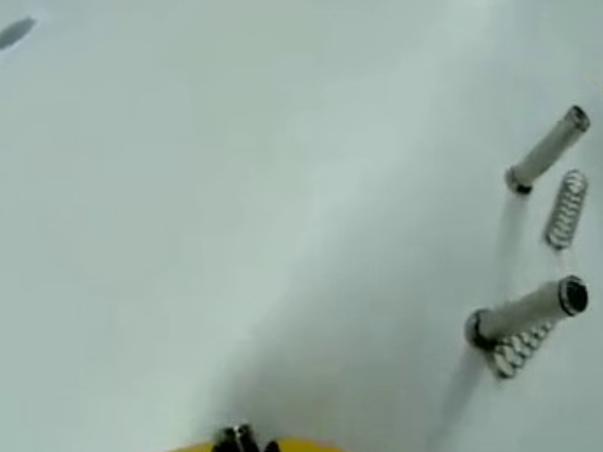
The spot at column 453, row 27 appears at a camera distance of 0.229 m.
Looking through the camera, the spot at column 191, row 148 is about 0.160 m away.
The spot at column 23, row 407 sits 0.104 m from the camera.
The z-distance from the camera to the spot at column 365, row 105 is 0.180 m.
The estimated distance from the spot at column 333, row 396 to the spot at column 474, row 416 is 0.060 m.
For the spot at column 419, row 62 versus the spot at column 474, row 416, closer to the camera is the spot at column 474, row 416.
